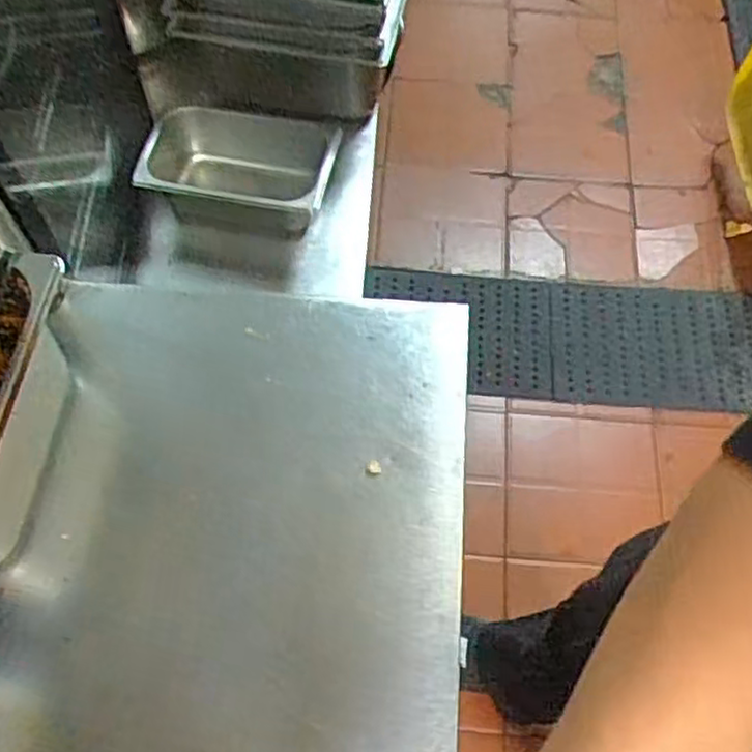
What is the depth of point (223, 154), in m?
1.001
